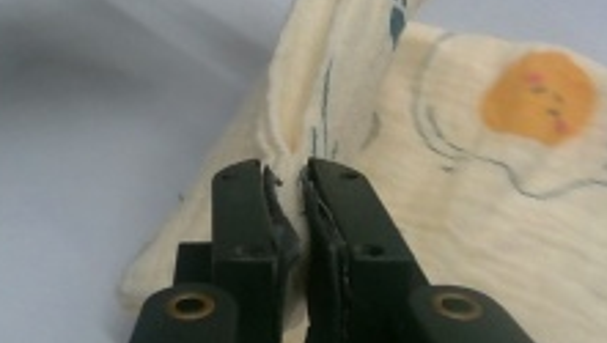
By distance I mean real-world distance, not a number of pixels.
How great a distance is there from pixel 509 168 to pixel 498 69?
0.127 ft

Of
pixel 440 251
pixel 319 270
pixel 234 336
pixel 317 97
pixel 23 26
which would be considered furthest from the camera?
pixel 23 26

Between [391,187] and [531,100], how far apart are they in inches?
2.15

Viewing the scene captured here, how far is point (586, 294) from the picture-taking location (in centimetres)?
16.1

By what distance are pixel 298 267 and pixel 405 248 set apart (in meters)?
0.018

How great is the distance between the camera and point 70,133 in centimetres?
19.6

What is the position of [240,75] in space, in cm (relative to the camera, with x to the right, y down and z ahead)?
(-2.3, -3.5, 21.5)

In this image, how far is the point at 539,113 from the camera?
0.638 feet

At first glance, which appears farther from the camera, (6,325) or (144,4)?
(144,4)

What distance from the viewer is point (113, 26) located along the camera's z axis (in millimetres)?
229

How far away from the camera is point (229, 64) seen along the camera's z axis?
21.8 cm

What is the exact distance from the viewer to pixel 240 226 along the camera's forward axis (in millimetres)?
84

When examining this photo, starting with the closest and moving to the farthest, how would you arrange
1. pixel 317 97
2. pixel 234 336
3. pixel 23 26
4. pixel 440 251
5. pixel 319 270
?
pixel 234 336
pixel 319 270
pixel 317 97
pixel 440 251
pixel 23 26

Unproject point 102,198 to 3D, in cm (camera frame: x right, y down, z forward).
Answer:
(-6.3, 0.9, 18.0)

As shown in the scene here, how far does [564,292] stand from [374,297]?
0.103 m

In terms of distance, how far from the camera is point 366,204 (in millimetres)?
91

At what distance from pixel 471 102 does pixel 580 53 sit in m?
0.059

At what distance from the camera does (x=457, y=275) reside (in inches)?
6.41

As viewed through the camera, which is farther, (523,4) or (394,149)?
(523,4)

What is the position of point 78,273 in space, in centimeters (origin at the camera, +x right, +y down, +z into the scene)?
(-6.5, 2.9, 16.5)

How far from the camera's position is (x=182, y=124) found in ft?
0.654

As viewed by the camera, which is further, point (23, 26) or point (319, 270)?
point (23, 26)
